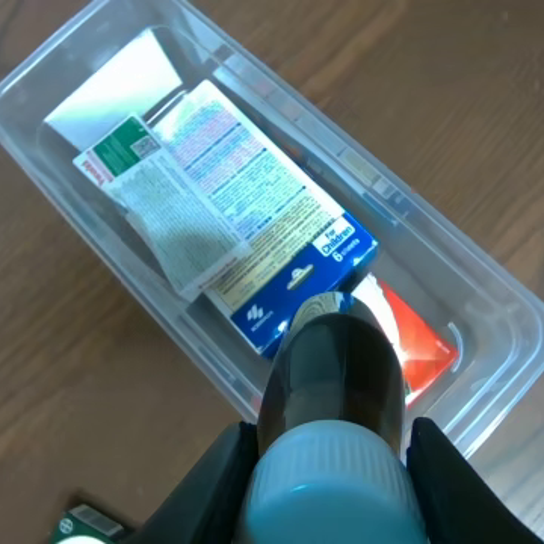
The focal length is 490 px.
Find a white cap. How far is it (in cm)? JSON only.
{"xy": [330, 490], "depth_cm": 6.7}
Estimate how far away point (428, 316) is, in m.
0.320
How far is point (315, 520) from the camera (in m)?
0.067
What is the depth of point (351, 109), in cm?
36.0
